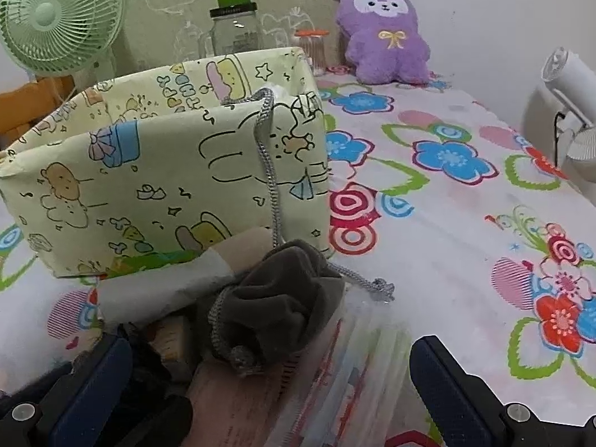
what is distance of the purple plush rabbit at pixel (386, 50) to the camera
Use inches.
17.2 inches

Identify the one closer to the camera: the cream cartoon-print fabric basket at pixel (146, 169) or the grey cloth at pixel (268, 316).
the grey cloth

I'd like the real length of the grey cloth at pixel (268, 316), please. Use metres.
0.056 metres

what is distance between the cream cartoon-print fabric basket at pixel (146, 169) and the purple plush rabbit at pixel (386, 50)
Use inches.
17.4 inches

